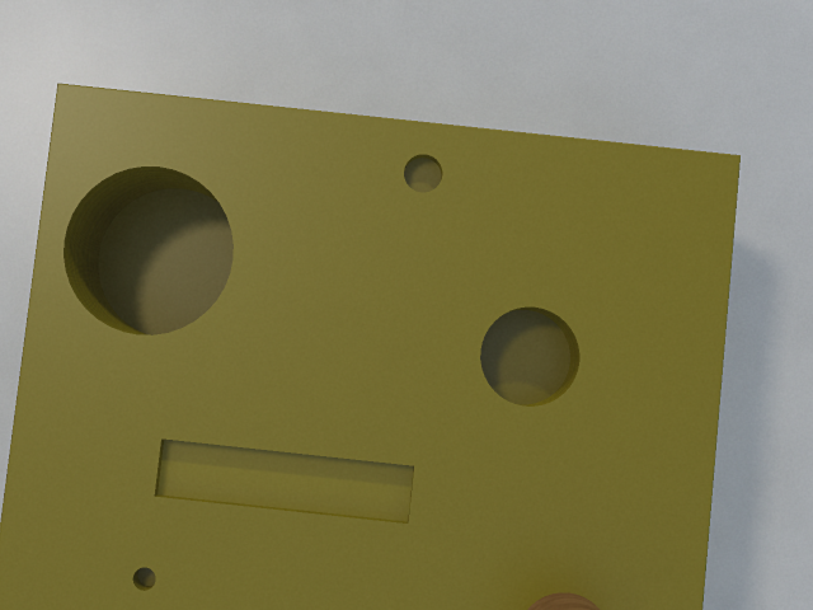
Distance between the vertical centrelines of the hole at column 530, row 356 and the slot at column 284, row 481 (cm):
7.6 centimetres
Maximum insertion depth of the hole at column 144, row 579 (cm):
0.6 centimetres
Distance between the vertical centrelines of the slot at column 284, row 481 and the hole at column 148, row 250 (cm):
7.4 centimetres
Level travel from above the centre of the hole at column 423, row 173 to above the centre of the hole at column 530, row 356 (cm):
5.9 centimetres
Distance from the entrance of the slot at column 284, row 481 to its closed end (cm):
0.4 centimetres
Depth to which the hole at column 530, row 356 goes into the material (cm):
1.4 centimetres
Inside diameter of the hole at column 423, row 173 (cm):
1.1 centimetres
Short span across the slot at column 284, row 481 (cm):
1.6 centimetres
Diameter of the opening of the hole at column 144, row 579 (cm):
0.6 centimetres
